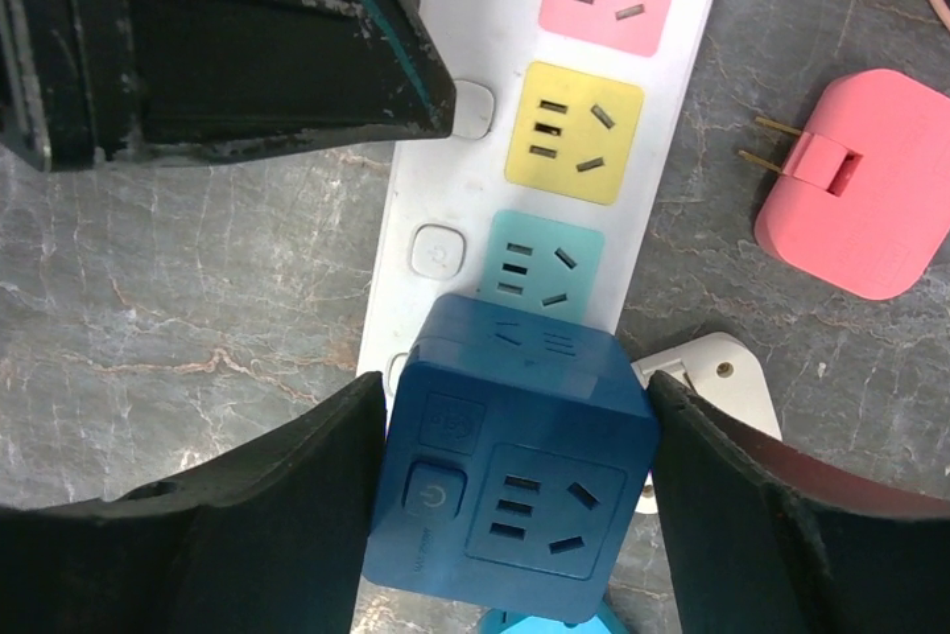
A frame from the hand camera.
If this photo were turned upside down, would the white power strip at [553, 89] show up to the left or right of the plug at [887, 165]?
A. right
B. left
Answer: A. right
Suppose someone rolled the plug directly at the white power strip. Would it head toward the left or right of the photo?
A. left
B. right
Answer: A. left
